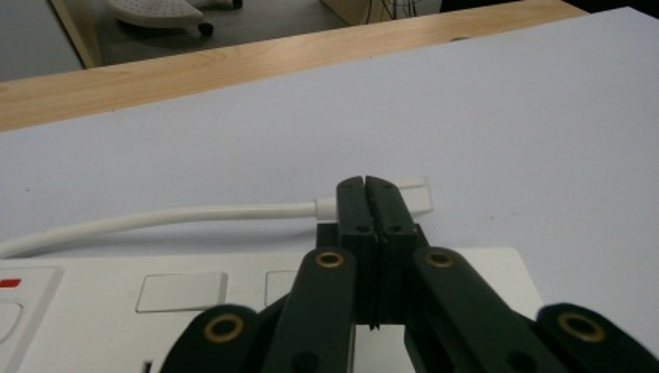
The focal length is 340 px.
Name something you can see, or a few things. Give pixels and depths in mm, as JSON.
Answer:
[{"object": "white plug", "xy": [412, 193], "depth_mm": 149}]

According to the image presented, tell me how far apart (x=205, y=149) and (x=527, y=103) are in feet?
0.802

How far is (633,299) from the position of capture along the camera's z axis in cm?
16.2

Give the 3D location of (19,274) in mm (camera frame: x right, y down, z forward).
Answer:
(-110, 31, 118)

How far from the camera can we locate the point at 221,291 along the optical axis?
121 mm

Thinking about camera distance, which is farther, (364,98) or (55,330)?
(364,98)

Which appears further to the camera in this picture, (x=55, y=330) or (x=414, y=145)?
(x=414, y=145)

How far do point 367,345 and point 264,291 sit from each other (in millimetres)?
41

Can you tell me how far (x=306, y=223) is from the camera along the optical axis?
0.174 m

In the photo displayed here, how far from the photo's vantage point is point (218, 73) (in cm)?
29.2

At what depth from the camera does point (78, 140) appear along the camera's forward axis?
0.200 metres

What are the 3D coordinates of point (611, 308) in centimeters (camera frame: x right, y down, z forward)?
(13.3, 5.8, 15.8)

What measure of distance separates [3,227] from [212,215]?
0.339 ft

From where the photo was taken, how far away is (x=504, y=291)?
0.433 feet

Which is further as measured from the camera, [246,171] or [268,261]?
[246,171]

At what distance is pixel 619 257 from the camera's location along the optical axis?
177 mm

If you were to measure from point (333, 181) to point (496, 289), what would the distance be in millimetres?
100

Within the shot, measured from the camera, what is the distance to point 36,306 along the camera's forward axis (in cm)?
11.2
